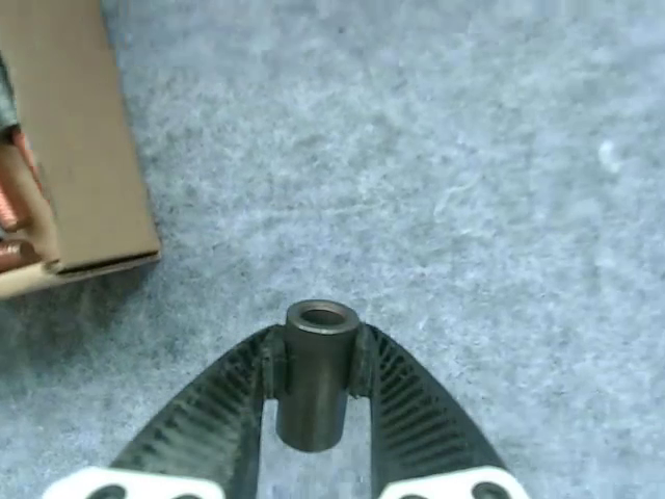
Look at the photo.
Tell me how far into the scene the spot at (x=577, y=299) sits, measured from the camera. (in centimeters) 14.4 centimeters.
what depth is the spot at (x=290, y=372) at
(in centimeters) 11.0 centimeters.
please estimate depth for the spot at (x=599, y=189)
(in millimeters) 140 millimeters.
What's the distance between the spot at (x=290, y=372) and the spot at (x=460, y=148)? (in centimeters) 8.5 centimeters.
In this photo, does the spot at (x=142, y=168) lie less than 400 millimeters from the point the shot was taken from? Yes.
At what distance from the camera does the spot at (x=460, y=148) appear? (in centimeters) 14.4 centimeters.
